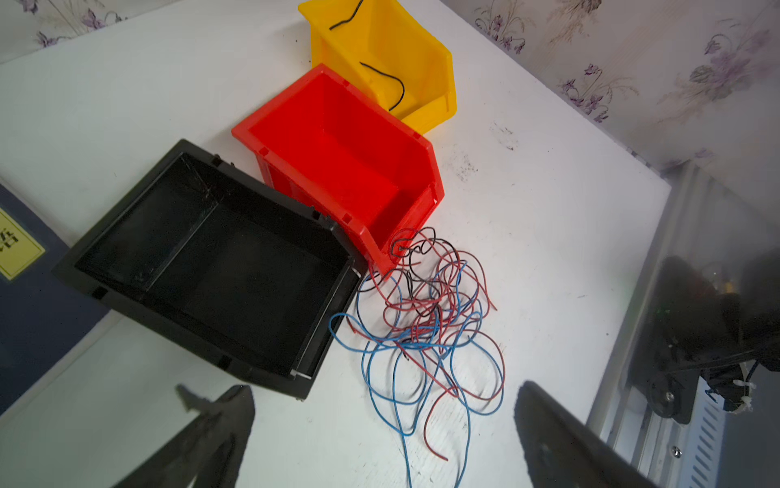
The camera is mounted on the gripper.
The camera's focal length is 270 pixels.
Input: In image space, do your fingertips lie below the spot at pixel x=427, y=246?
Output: Yes.
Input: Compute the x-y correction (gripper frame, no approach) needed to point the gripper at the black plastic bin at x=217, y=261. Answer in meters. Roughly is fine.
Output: 0.16 meters to the left / 0.05 meters down.
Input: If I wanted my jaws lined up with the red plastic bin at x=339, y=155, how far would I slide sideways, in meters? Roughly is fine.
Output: 0.06 meters to the left.
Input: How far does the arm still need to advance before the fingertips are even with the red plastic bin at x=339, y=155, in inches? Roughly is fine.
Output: 11 inches.
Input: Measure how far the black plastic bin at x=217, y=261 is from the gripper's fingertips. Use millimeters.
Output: 234 millimeters.
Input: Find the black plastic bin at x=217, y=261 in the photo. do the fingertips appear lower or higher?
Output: Lower.
